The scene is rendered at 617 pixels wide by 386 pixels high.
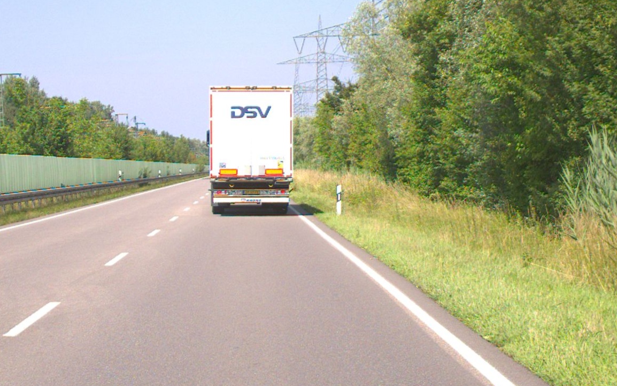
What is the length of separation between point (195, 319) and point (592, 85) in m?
19.7

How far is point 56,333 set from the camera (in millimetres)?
16207

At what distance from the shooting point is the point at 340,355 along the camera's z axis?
1438cm

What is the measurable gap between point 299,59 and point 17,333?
39.3 m

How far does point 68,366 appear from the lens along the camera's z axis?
44.9 feet

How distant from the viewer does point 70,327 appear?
665 inches

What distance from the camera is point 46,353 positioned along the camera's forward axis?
48.0 ft

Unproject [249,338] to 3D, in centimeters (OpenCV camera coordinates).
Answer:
(-51, 124, 1571)

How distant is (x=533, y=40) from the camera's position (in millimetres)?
43227

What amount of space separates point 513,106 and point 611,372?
36.8 meters

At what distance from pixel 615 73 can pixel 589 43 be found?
0.80 metres

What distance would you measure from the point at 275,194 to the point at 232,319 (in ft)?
124

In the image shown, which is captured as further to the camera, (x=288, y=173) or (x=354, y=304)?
(x=288, y=173)

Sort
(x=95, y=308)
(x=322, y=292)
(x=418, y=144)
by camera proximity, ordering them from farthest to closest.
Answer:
(x=418, y=144) → (x=322, y=292) → (x=95, y=308)

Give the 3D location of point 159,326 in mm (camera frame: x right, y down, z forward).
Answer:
(-1386, 1227, 16950)

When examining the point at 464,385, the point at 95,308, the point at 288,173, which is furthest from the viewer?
the point at 288,173

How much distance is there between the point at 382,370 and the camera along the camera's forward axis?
526 inches

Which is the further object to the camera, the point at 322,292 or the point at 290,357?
the point at 322,292

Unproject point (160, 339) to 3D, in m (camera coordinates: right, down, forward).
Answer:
(-1.27, 1.25, 15.76)

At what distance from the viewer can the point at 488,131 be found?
167 ft

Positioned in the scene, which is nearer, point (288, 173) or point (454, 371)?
point (454, 371)

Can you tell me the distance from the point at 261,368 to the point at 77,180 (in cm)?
6014

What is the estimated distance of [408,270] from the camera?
25450 millimetres
